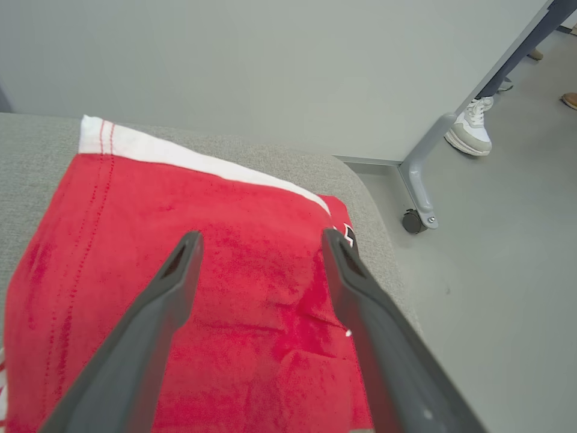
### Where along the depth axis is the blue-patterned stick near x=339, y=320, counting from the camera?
The camera can't see the blue-patterned stick from here.

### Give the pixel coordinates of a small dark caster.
x=412, y=221

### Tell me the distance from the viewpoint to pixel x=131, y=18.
about 43.2 centimetres

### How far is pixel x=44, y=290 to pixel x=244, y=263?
about 9.0 centimetres

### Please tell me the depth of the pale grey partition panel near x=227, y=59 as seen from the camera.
about 52.2 centimetres

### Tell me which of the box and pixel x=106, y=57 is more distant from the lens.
I don't see the box anywhere in the frame.

